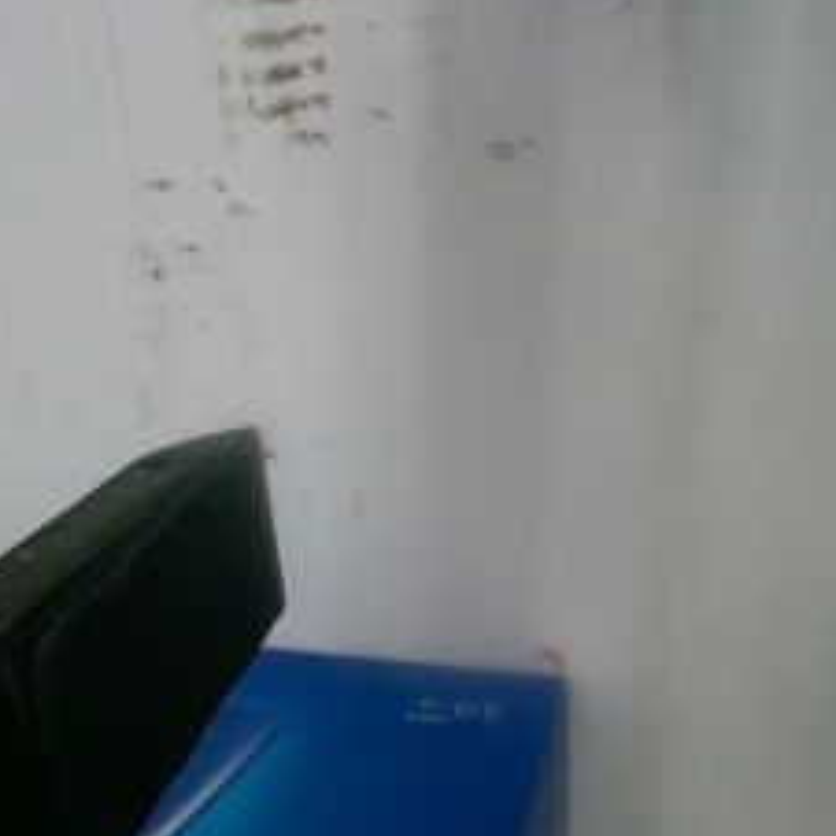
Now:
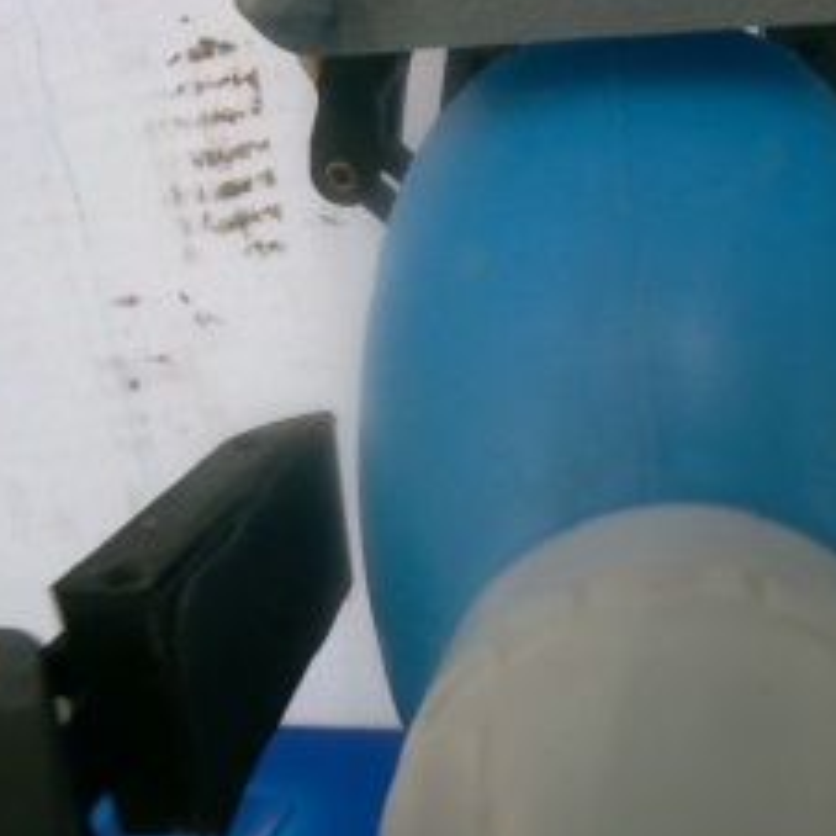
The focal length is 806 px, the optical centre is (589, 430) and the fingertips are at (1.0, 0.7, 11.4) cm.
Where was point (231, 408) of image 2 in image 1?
[256, 306]
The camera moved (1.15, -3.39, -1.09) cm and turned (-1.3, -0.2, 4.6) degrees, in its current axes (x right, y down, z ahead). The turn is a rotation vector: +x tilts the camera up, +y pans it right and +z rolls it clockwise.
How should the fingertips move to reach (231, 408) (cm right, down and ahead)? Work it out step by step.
Match in image 1: (256, 306)
Lens distortion: small
With the camera's turn undone = (256, 306) rotated by (1.3, 0.2, -4.6) degrees = (249, 315)
Parallax in y = 315 − 408 = -93 px
Pixels from centre = 315 − 430 = -115 px
Depth = (focal length × move down − pixels from centre × move ahead) / parallax = (806 × (-3.39) − (-115) × (-1.09)) / (-93) = (-2732.34 − 125.35) / (-93) = -2857.69 / (-93) = 30.7 cm
Right of the camera = (x − centre x) × depth / focal length = (231 − 589) × 30.7 / 806 = -13.6 cm
Down from the camera = (y − centre y) × depth / focal length = (408 − 430) × 30.7 / 806 = -0.8 cm
Offset = (right, down, depth) − fingertips = (-13.6, -0.8, 30.7) − (1.0, 0.7, 11.4) = (-14.6, -1.5, 19.3) cm
Would the fingertips close on that exact spot? no
